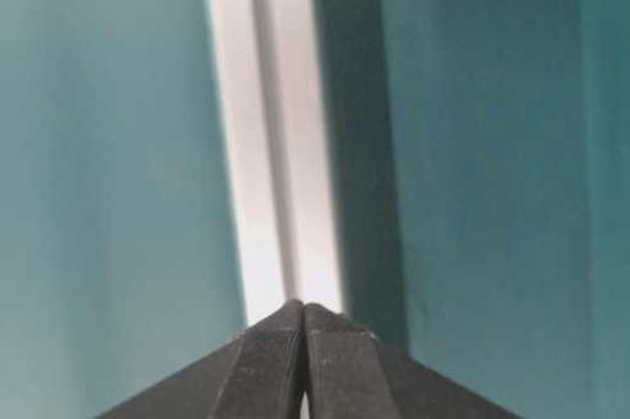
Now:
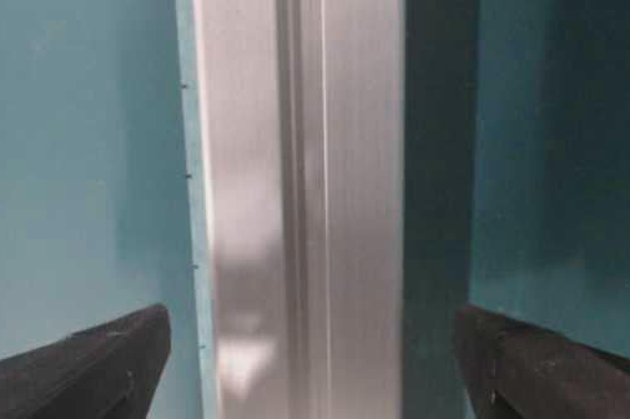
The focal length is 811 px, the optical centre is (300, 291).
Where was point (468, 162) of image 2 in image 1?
[380, 48]
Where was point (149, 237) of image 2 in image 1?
[193, 113]
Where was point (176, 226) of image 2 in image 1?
[209, 104]
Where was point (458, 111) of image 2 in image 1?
[371, 17]
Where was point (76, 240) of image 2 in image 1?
[150, 118]
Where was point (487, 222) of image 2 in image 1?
[397, 84]
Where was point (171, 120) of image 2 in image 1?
[202, 39]
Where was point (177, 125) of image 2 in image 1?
[206, 41]
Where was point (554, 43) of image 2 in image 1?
out of view
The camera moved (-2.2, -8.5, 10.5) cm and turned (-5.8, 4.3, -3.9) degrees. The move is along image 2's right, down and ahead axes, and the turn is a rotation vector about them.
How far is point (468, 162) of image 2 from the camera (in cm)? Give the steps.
Same point in image 1: (380, 48)
Lens distortion: small
With the camera's turn undone = (380, 48) rotated by (5.8, -4.3, 3.9) degrees = (340, -39)
Shift in y = -39 − 162 = -201 px
Pixels from centre = -39 − 291 = -330 px
Depth = (focal length × move down − pixels from centre × move ahead) ÷ shift = (811 × (-8.5) − (-330) × 10.5) ÷ (-201) = (-6893.5 − (-3465)) ÷ (-201) = -3428.5 ÷ (-201) = 17.1 cm
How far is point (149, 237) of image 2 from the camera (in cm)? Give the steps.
Same point in image 1: (193, 113)
Lens distortion: small
With the camera's turn undone = (193, 113) rotated by (5.8, -4.3, 3.9) degrees = (142, 12)
Shift in y = 12 − 237 = -225 px
Pixels from centre = 12 − 291 = -279 px
Depth = (focal length × move down − pixels from centre × move ahead) ÷ shift = (811 × (-8.5) − (-279) × 10.5) ÷ (-225) = (-6893.5 − (-2929.5)) ÷ (-225) = -3964 ÷ (-225) = 17.6 cm
